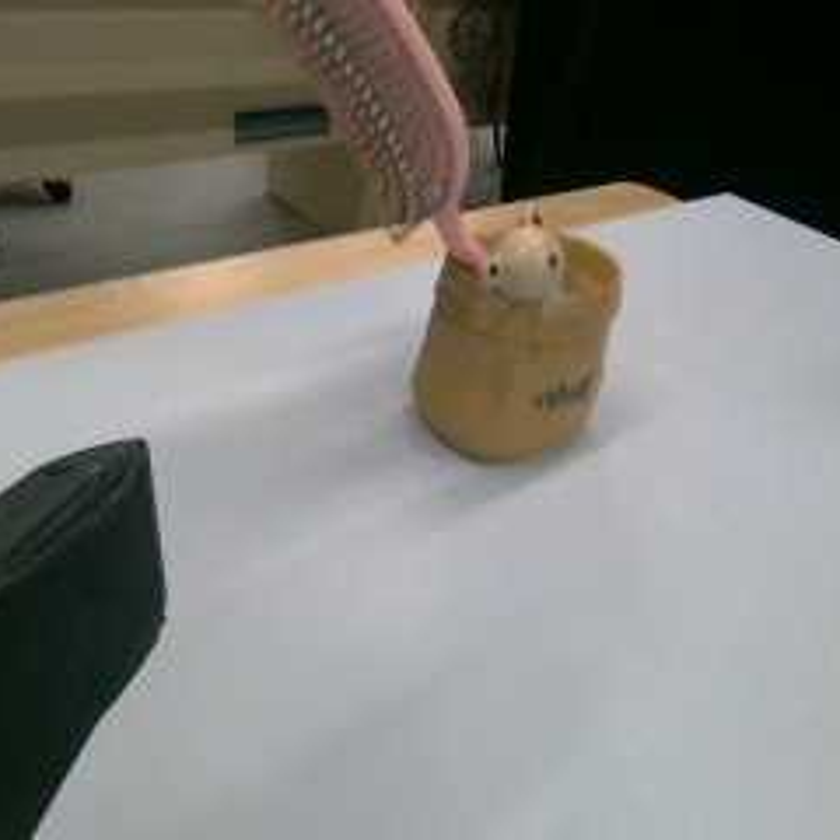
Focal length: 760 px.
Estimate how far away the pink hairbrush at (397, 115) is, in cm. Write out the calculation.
Real size ≈ 3.8 cm
Edge pixels: (350, 145), (449, 84)
Size in pixels = √((449 − 350)² + (145 − 84)²) = 116 px
Distance = focal length × real size / size in pixels = 760 × 3.8 / 116 = 24.9 cm
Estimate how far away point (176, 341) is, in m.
0.38
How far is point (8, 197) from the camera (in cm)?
195.3
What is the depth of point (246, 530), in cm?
28.2
